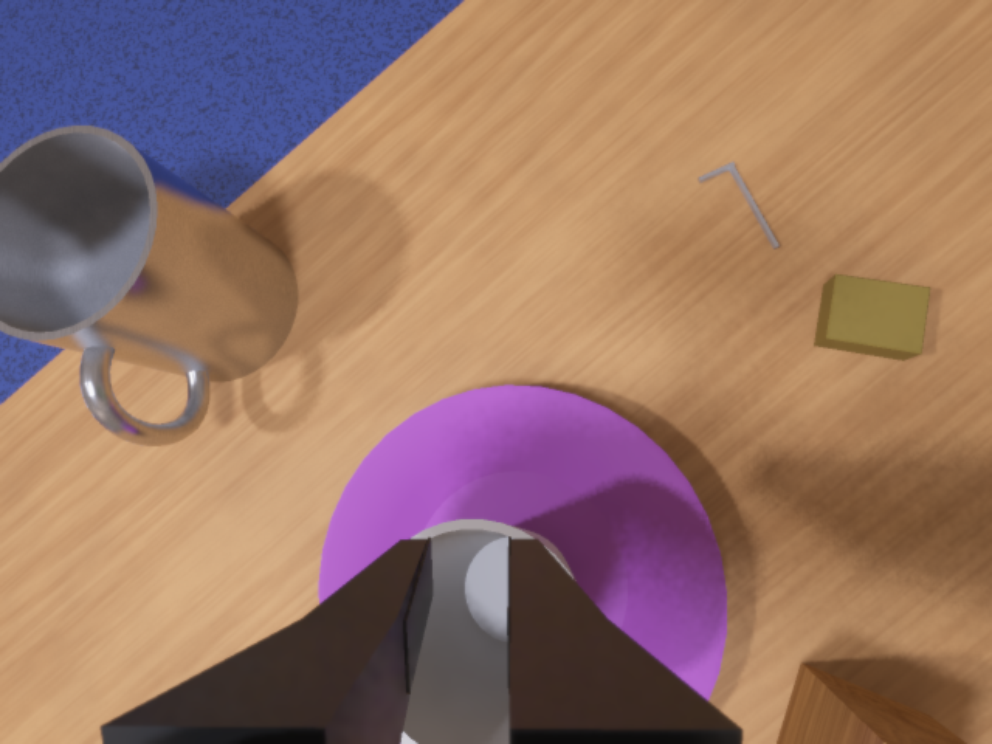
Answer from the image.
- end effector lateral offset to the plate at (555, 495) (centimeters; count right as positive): 2.9
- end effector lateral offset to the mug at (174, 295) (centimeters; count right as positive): -12.2
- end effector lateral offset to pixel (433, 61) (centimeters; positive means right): -3.4
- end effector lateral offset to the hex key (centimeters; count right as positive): 11.8
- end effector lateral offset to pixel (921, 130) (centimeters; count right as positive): 19.5
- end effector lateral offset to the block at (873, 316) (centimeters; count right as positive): 15.9
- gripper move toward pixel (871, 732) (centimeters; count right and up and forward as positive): 11.8, -7.3, 3.7
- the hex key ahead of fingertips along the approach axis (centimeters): 17.0
